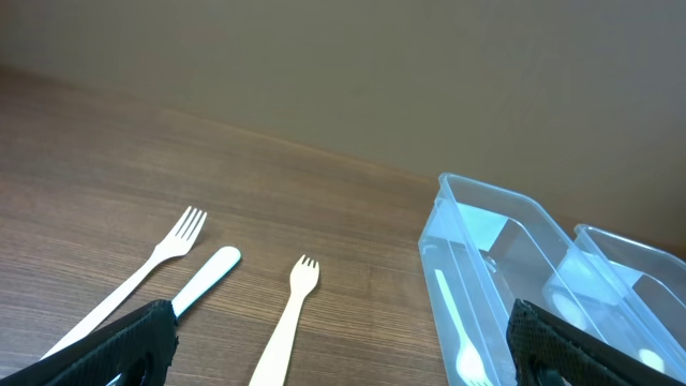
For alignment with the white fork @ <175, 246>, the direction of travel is left.
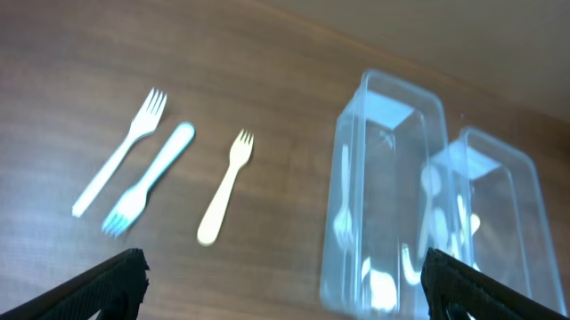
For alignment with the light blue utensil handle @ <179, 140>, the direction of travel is left.
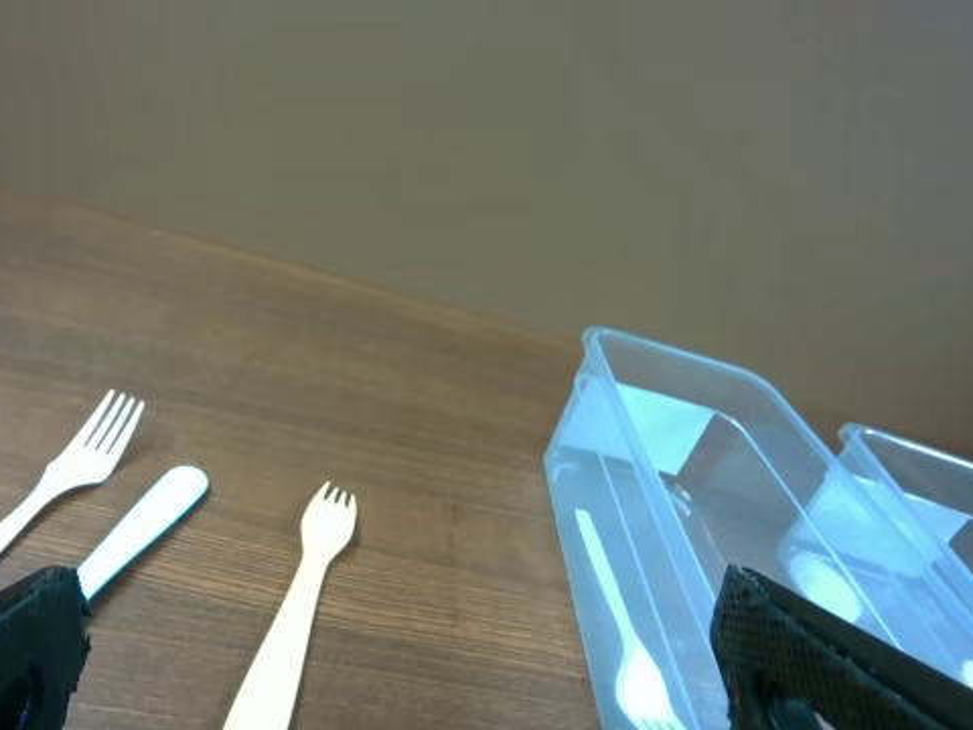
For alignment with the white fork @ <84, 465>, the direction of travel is left.
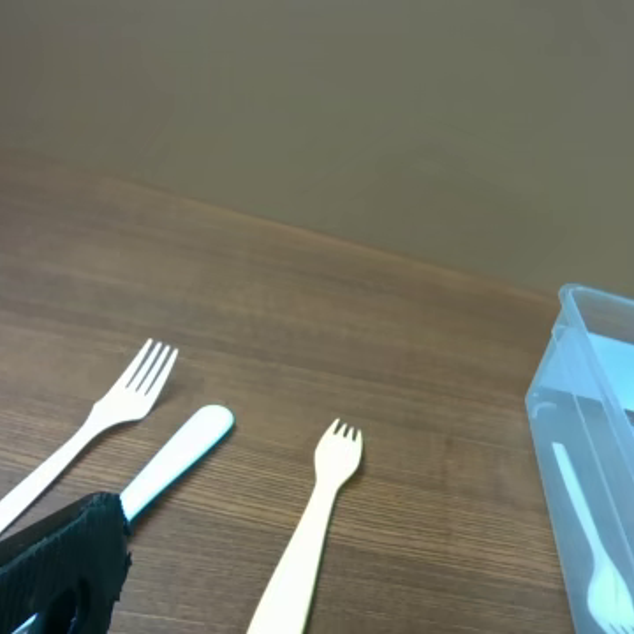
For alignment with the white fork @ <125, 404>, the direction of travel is left.
